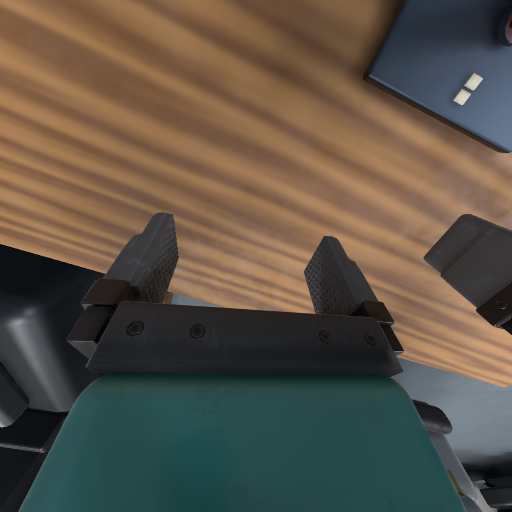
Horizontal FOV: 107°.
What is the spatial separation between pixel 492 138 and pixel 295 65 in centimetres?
18.9

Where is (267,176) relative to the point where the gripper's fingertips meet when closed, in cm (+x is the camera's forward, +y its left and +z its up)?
(8.0, -1.8, 8.2)

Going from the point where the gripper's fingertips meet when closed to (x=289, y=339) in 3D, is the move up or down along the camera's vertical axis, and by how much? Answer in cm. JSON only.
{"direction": "down", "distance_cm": 3.4}

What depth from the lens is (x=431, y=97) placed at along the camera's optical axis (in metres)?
0.158

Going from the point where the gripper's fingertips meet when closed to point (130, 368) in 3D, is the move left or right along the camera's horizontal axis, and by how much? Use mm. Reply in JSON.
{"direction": "left", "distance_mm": 27}

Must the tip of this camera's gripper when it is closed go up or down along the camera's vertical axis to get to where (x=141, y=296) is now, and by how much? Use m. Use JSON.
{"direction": "down", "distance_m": 0.023}

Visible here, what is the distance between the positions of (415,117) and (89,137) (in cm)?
32.4

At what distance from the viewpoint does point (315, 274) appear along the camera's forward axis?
0.427 ft

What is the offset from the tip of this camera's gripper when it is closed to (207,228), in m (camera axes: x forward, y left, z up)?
(0.119, 0.059, 0.030)

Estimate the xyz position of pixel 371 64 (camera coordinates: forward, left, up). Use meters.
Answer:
(0.152, -0.093, 0.153)

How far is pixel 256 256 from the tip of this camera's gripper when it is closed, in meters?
0.140

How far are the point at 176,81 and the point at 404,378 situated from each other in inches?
116.29

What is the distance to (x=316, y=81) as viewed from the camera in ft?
0.545

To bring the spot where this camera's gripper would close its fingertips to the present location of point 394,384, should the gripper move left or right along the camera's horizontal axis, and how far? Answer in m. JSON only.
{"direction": "right", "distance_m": 0.048}

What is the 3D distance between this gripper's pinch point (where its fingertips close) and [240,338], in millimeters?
78

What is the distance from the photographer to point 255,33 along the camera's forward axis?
0.500 feet

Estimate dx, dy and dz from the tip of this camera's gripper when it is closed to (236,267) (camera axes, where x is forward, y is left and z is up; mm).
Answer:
(152, 24, -23)

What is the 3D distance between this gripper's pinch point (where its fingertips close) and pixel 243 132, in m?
0.131

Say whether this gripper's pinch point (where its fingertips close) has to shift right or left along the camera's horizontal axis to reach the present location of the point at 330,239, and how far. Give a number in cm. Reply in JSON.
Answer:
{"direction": "right", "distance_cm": 5.4}

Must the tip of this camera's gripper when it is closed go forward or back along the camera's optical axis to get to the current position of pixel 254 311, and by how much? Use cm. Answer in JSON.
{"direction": "back", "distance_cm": 6.3}
